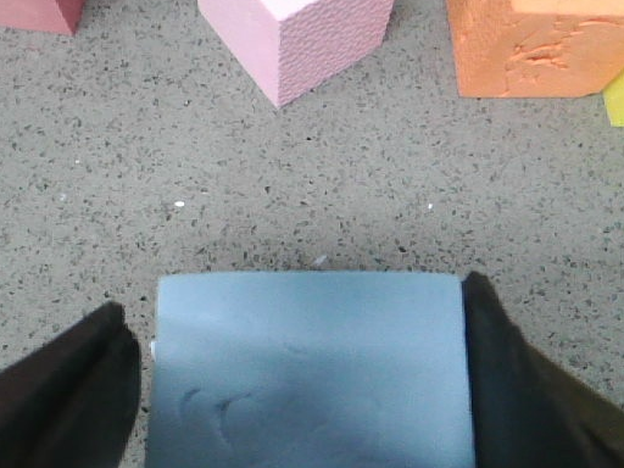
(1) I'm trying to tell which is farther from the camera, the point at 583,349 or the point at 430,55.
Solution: the point at 430,55
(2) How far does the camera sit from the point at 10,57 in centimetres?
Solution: 25.7 cm
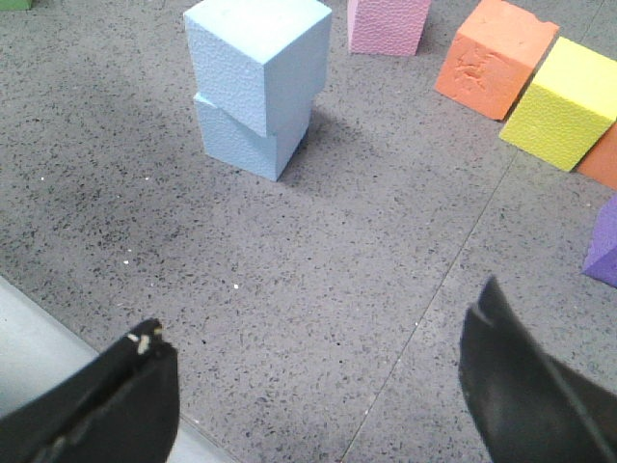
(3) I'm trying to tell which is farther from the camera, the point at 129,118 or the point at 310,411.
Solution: the point at 129,118
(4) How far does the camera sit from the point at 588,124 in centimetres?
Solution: 33.2 cm
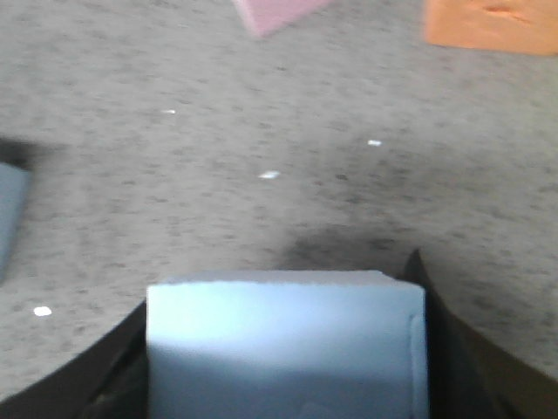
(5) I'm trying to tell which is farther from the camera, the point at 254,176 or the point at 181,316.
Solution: the point at 254,176
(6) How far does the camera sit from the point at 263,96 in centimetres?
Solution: 21.0 cm
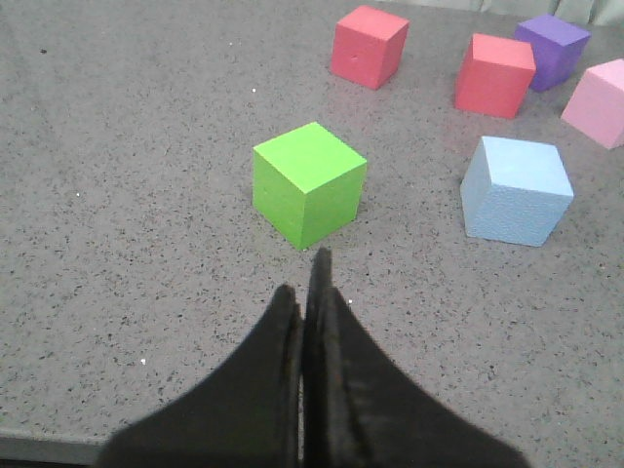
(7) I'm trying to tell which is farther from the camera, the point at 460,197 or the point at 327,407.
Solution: the point at 460,197
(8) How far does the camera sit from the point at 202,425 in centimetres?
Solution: 6.1 cm
